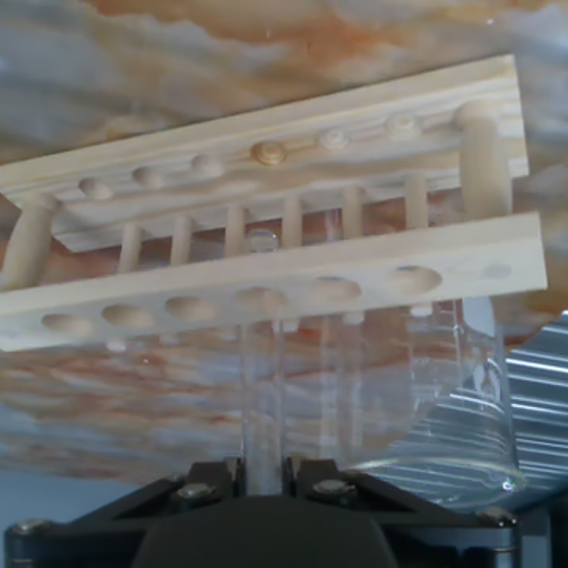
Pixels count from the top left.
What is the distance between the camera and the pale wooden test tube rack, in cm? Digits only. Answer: 29.0
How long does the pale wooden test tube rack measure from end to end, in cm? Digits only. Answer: 23.0
